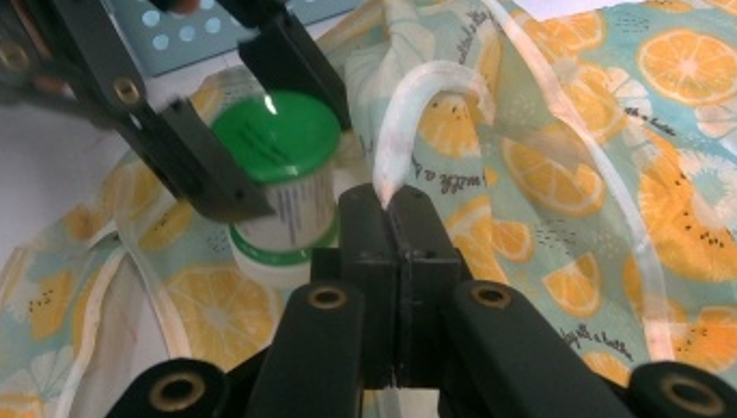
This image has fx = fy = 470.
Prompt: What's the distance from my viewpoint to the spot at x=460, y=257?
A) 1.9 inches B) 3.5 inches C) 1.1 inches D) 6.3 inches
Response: B

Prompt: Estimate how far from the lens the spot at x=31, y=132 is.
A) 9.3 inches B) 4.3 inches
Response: A

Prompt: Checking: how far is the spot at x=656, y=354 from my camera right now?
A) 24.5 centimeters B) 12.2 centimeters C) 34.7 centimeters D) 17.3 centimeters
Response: D

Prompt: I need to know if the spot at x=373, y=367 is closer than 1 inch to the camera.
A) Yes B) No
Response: B

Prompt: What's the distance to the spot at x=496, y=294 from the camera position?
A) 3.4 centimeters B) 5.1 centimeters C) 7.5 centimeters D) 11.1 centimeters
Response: C

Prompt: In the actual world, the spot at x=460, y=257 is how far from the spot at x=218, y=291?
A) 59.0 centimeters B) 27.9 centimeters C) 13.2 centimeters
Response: C

